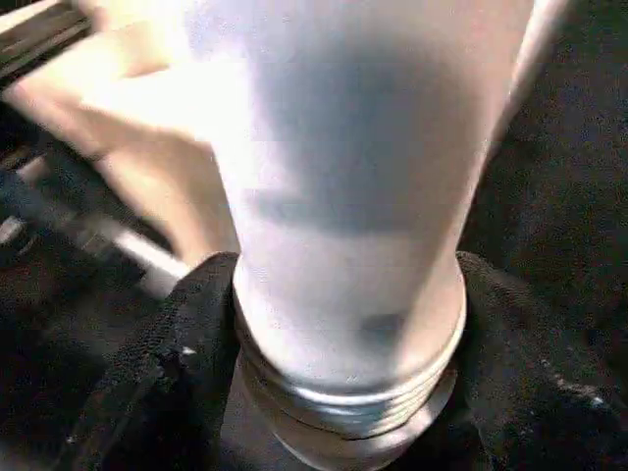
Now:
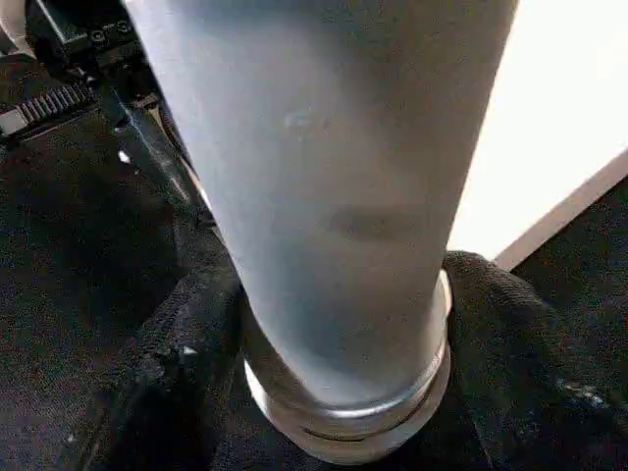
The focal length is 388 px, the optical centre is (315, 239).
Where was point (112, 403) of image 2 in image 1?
on the gripper
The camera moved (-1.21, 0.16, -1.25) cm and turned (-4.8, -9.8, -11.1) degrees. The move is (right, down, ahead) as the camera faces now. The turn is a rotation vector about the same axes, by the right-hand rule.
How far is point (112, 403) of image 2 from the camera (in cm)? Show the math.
In image 1: it moves with the camera, so can't triangulate
Depth by eye ≈ 5.7 cm
